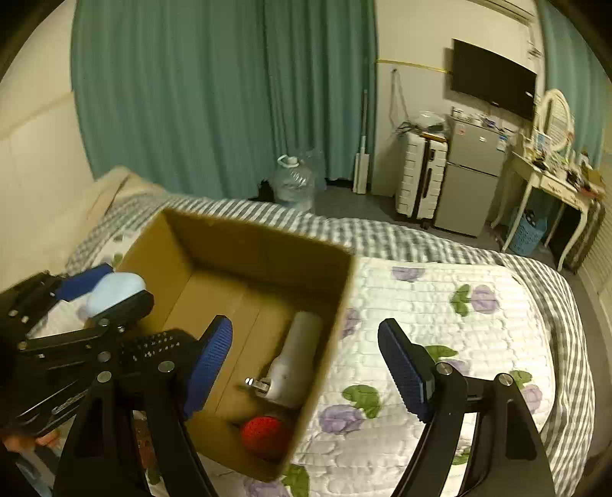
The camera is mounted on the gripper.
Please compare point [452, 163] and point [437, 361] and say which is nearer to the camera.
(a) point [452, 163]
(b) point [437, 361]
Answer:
b
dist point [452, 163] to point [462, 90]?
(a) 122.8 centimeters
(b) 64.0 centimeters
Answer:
b
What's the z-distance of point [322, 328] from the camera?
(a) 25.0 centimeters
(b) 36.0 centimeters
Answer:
a
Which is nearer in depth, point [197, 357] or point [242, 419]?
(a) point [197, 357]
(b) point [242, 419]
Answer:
a
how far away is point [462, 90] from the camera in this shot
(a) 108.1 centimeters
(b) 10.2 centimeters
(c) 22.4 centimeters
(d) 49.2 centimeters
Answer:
a
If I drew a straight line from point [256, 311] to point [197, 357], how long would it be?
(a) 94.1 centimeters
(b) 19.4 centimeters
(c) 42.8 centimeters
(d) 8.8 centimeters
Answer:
b
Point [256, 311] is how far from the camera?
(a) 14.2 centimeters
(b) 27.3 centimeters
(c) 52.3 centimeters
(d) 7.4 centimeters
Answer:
b
